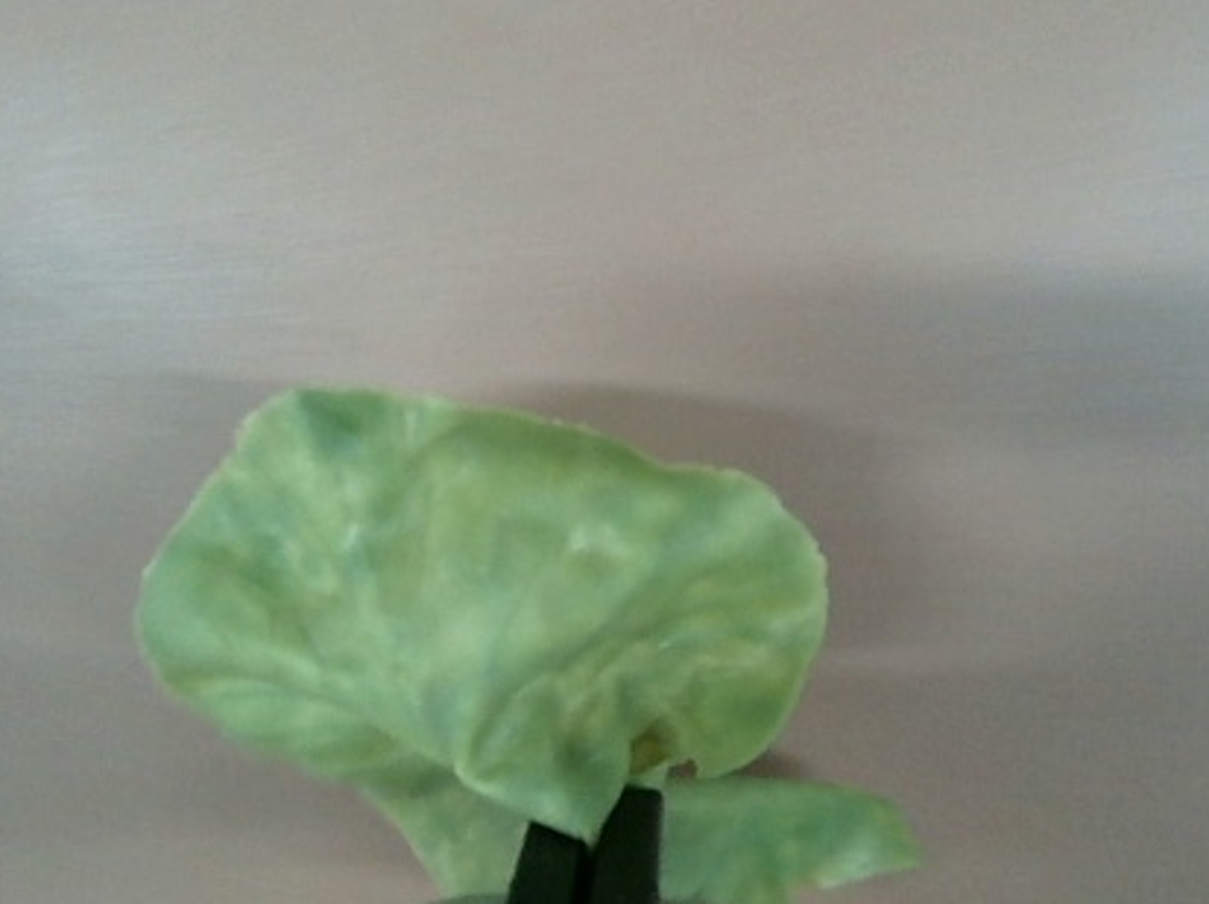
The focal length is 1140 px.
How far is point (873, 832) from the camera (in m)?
0.189
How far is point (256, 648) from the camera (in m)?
0.155
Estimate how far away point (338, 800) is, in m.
0.214
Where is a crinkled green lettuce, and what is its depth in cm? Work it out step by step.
Location: (487, 607)
Endpoints: (143, 577), (786, 722)
Size in pixels = √((786 − 143)² + (722 − 577)²) = 659 px
Physical size ≈ 9.4 cm
Depth = focal length × physical size ÷ size in pixels = 1140 × 9.4 ÷ 659 = 16.3 cm
